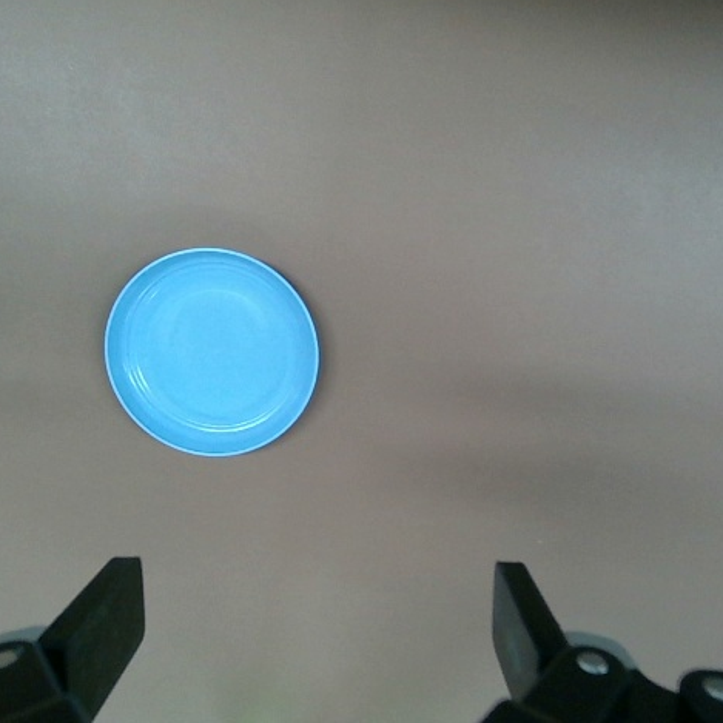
- Would the light-blue plate make it through a 0.1 metres-wide passage?
- No.
